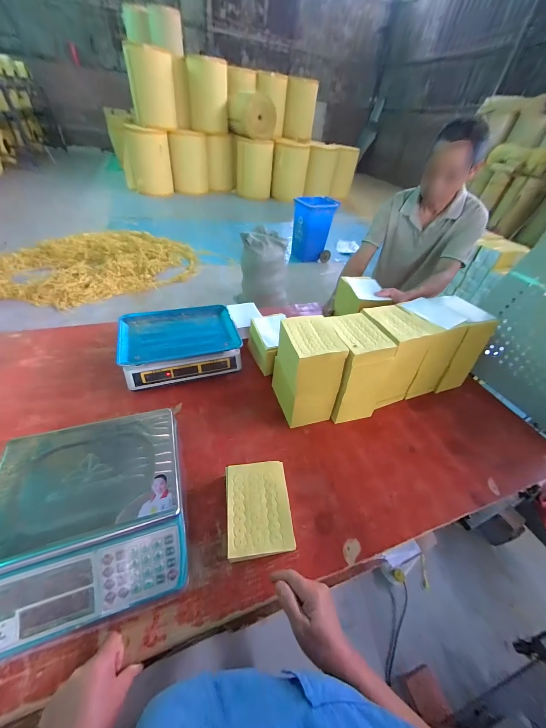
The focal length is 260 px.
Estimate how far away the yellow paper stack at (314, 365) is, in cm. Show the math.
Opposite edges: (318, 316), (300, 426)
Real size: about 29.8 cm
Apparent size = sqrt((318 - 300)^2 + (426 - 316)^2) = 111 px
Depth = focal length * real size / apparent size = 260 * 29.8 / 111 = 69.8 cm
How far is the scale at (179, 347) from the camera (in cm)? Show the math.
Opposite edges: (116, 361), (241, 339)
Real size: about 39.1 cm
Apparent size = sqrt((241 - 116)^2 + (361 - 339)^2) = 127 px
Depth = focal length * real size / apparent size = 260 * 39.1 / 127 = 80.0 cm
